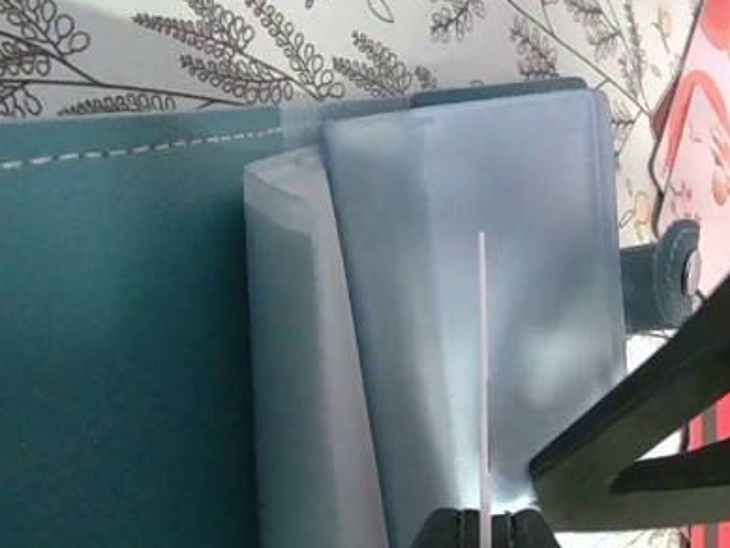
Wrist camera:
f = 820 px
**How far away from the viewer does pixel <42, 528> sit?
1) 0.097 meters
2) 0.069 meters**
1)

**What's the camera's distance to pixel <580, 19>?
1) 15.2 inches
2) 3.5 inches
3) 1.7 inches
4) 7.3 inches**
4)

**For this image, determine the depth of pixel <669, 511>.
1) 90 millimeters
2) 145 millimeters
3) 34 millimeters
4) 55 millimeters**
2)

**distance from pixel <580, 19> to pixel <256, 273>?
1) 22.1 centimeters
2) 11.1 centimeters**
2)

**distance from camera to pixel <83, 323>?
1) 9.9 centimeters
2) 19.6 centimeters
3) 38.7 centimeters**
1)

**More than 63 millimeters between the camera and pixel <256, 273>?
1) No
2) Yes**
2)

